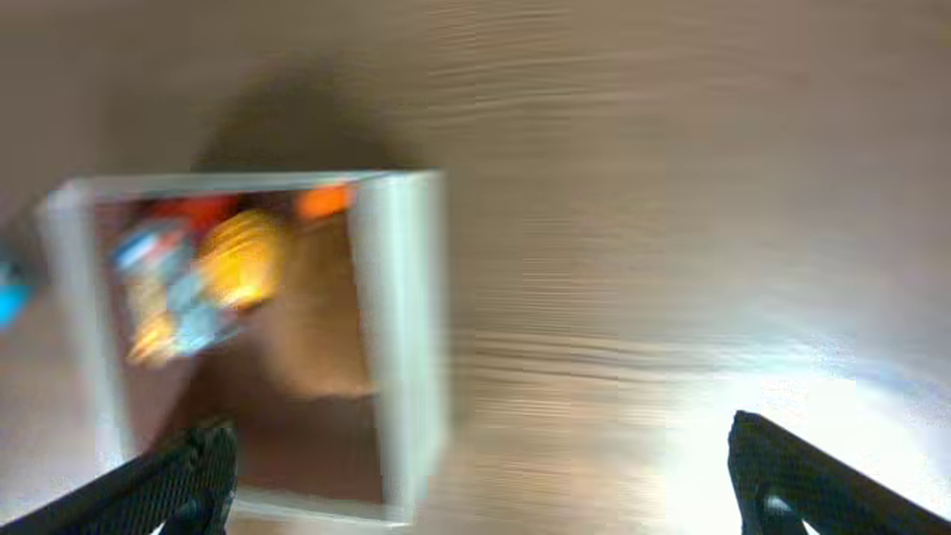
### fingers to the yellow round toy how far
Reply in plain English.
approx 23.5 cm

